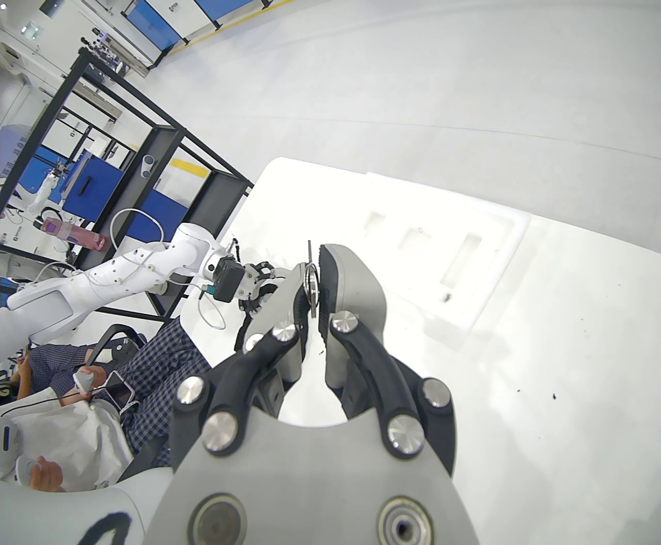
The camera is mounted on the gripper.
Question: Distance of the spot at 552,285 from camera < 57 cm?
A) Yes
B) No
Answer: A)

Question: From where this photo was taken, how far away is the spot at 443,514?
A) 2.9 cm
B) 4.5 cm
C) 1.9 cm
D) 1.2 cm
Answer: B)

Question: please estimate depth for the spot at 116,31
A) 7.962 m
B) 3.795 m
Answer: B)

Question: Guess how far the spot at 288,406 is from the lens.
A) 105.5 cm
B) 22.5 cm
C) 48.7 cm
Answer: C)

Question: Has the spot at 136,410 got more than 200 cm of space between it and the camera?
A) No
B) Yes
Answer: A)

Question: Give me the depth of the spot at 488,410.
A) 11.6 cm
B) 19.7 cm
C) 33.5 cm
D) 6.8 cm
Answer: C)

